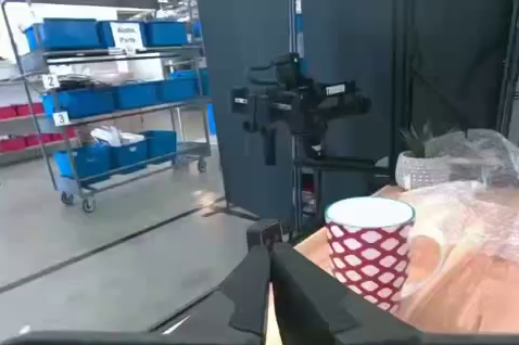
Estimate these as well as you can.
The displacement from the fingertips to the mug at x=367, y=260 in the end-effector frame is 4.5in to the right, 4.5in down and 7.5in forward.
